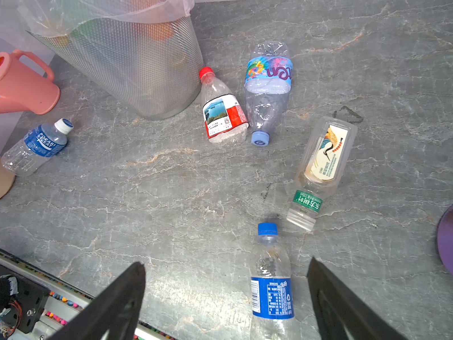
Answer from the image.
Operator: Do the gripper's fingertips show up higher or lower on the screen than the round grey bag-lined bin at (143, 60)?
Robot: lower
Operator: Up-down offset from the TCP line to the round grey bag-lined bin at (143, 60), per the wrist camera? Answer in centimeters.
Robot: 9.1 centimeters up
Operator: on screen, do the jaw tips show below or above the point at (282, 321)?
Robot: above
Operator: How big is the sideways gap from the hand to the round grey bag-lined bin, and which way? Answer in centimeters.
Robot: 13.0 centimeters left
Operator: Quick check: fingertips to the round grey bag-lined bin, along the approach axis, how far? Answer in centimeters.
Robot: 27.0 centimeters
